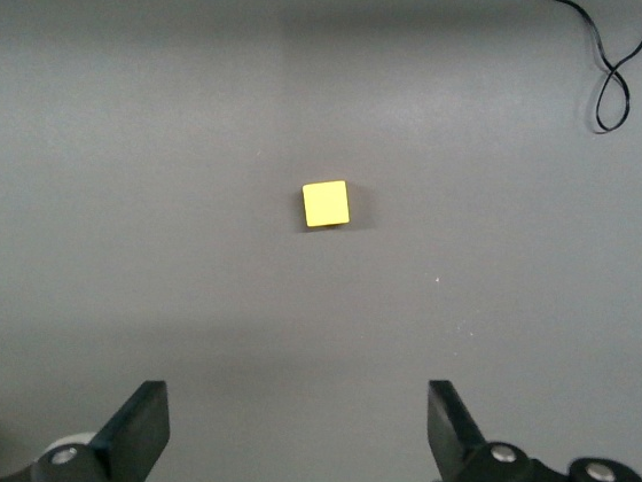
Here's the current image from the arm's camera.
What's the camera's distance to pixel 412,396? Around 60.8 cm.
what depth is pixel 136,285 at Looks like 60.7 cm.
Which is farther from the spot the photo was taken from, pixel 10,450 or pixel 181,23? I think pixel 10,450.
